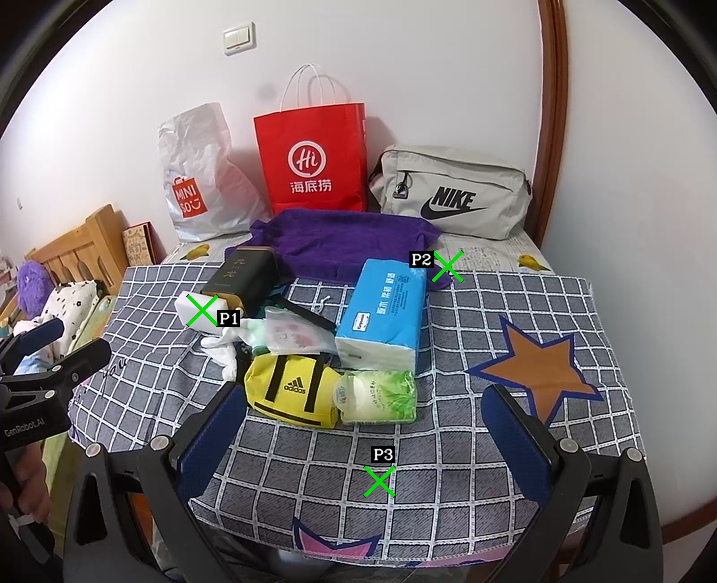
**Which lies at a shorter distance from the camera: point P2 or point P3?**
Point P3

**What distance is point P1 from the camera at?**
Approximately 339 mm

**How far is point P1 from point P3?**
Approximately 311 mm

